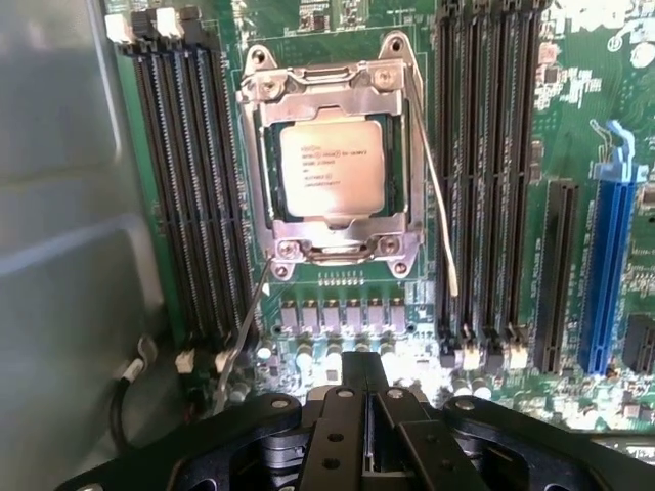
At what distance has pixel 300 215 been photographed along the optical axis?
0.576 feet

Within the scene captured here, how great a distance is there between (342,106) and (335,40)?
2.7 centimetres

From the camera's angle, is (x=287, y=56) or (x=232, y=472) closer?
(x=232, y=472)

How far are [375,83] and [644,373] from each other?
6.95 inches

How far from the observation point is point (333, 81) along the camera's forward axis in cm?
16.0

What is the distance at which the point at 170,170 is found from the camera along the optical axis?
0.182 m

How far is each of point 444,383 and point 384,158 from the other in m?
0.117

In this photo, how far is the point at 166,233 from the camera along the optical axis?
0.191m

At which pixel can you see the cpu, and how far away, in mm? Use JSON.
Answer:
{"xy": [330, 167], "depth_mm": 168}

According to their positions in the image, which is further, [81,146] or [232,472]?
[81,146]

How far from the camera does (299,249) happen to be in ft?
0.599

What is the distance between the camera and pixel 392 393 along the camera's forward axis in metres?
0.113

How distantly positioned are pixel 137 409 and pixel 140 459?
118 millimetres

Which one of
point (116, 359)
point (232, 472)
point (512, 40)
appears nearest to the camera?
point (232, 472)

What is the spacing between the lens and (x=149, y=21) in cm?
14.9

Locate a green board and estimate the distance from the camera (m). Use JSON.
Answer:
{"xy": [338, 279], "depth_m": 0.191}

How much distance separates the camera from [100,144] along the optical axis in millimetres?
164

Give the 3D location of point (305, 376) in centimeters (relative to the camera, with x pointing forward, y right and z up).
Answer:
(21.0, -1.1, -6.6)

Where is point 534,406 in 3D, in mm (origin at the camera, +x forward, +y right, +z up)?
(202, 105, -79)
